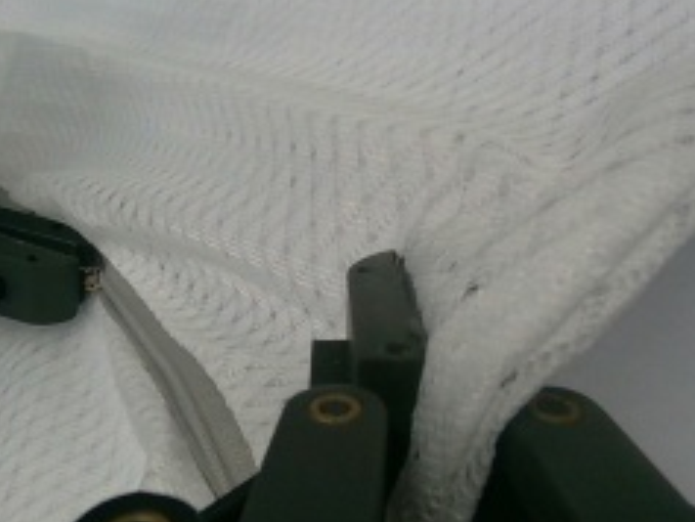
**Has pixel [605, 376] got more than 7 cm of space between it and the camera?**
Yes

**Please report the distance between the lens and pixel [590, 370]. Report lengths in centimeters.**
12.1 cm

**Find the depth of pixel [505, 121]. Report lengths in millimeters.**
139 mm

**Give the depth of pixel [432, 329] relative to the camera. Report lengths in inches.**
3.5 in

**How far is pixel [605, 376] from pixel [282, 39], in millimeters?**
139 mm

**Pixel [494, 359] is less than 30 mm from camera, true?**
No

